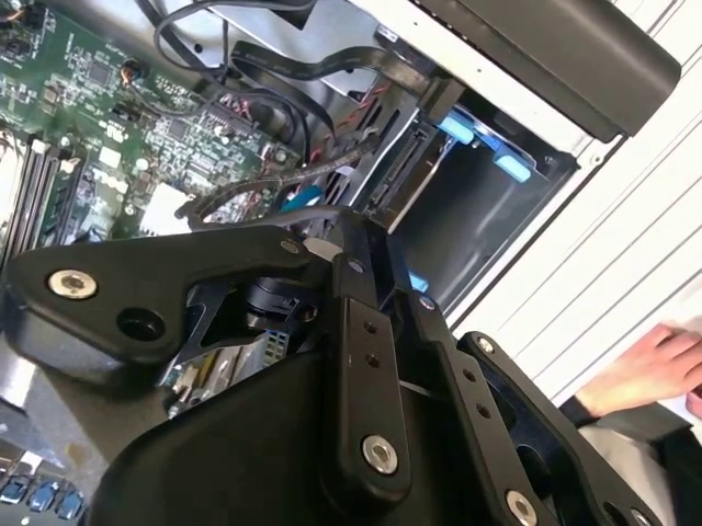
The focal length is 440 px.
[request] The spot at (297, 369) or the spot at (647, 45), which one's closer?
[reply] the spot at (297, 369)
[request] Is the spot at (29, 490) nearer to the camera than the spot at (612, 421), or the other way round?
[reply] the spot at (29, 490)
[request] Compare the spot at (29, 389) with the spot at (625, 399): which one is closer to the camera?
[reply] the spot at (29, 389)
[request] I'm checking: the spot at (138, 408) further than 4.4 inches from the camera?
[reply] no
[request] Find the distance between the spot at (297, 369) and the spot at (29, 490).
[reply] 14.9 inches
